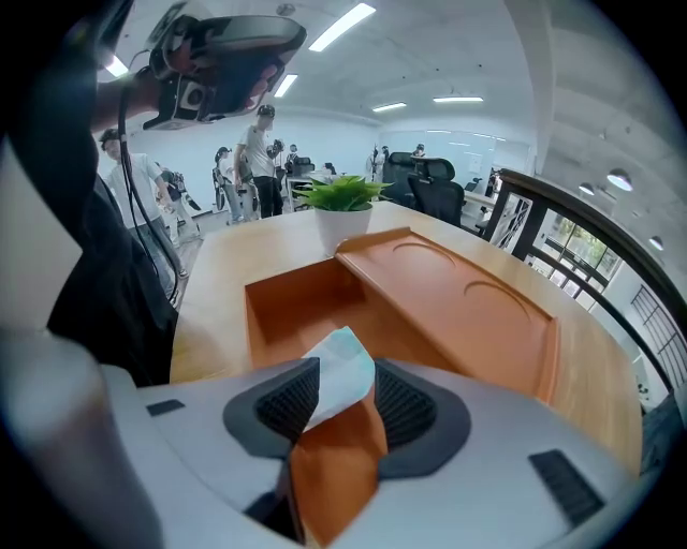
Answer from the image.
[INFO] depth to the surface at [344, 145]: 427.7 cm
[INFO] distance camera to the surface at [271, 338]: 17.4 cm
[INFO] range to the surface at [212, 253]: 34.5 cm
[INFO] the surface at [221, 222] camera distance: 301.5 cm
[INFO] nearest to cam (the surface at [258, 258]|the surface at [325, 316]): The surface at [325, 316]
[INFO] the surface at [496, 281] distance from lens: 15.8 cm
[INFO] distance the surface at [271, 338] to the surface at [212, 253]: 33.6 cm
